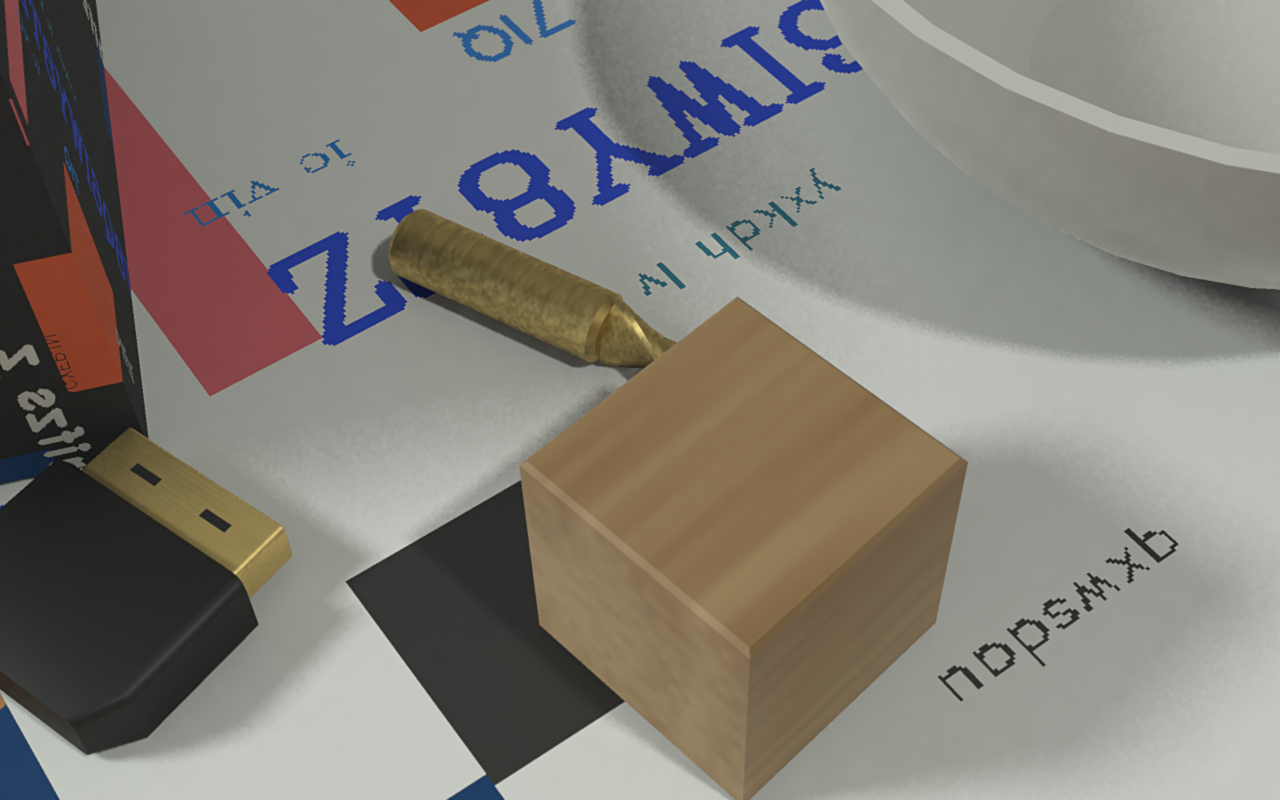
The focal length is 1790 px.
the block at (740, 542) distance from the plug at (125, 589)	8 cm.
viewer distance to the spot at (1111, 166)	21 cm.
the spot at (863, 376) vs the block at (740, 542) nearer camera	The block at (740, 542).
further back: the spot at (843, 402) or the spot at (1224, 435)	The spot at (1224, 435).
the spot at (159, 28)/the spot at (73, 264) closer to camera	The spot at (73, 264).
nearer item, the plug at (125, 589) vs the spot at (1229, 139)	The plug at (125, 589).
